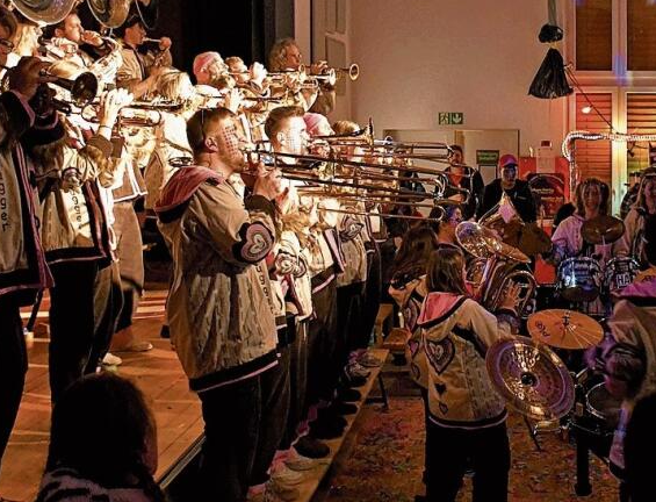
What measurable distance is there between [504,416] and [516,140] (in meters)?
9.92

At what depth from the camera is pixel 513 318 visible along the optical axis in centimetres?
462

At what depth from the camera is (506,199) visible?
7677mm

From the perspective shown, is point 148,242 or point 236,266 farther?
point 148,242

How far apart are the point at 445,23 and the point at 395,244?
5.50 meters

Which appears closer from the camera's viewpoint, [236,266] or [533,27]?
[236,266]

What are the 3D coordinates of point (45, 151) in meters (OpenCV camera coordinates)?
(-1.06, -0.37, 3.82)

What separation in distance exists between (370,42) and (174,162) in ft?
33.5

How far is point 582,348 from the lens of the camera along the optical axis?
451 centimetres

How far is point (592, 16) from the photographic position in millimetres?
14202

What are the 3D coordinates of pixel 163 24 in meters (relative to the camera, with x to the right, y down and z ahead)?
(-1.34, -1.84, 8.29)

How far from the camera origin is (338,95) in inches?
510

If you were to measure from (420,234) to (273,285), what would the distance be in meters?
1.48

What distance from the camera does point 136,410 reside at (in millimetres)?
1996

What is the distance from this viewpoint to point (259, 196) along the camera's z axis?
3838mm

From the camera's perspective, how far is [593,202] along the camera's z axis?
6.69 metres

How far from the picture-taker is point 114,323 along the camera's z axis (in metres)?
4.70

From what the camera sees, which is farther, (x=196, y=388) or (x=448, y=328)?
(x=448, y=328)

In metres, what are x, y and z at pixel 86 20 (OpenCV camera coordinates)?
(-1.88, -1.79, 7.90)

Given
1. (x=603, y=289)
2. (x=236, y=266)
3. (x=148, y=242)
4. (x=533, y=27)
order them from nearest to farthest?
(x=236, y=266) < (x=603, y=289) < (x=148, y=242) < (x=533, y=27)

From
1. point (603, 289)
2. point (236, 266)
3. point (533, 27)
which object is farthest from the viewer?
point (533, 27)

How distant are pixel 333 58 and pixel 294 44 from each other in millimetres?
5595

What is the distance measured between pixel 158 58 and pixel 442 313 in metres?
2.47
